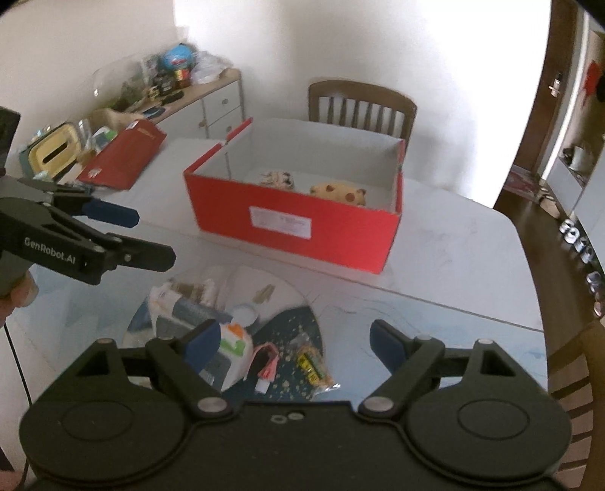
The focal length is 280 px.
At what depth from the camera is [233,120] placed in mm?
1160

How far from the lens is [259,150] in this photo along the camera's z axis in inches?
20.20

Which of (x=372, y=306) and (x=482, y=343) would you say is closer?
(x=482, y=343)

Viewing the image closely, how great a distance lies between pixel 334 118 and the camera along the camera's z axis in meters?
1.116

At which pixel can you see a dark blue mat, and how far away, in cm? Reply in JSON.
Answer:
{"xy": [295, 328], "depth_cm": 31.3}

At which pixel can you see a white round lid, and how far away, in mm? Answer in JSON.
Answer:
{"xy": [246, 311], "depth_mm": 320}

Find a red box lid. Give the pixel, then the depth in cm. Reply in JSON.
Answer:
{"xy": [125, 159], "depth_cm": 53.5}

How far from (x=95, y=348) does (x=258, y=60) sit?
130.4 cm

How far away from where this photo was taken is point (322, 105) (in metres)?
1.078

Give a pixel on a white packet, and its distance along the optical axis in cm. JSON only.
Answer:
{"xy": [235, 340], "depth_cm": 22.5}

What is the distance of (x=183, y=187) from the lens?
505 mm

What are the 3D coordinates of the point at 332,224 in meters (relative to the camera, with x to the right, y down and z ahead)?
(0.041, -0.038, 0.320)

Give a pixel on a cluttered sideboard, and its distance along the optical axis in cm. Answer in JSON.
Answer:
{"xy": [181, 94], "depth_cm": 87.0}

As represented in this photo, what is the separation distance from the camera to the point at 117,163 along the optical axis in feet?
1.721

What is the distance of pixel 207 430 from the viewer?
0.047 metres

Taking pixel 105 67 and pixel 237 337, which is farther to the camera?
pixel 105 67

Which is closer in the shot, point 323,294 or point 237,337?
point 237,337

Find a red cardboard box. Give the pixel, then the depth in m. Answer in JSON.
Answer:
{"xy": [295, 226], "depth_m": 0.344}

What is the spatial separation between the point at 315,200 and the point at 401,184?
0.375 ft

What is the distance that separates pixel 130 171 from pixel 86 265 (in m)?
0.539

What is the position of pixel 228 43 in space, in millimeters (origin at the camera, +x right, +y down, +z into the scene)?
(-311, -968, 971)

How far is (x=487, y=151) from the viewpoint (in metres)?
0.953

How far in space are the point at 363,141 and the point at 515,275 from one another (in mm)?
340
